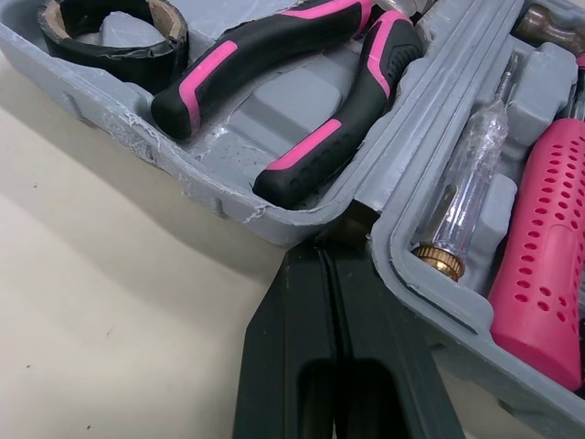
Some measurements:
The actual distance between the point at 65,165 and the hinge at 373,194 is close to nine centimetres.
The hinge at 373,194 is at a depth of nine centimetres.
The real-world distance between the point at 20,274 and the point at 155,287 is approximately three centimetres.
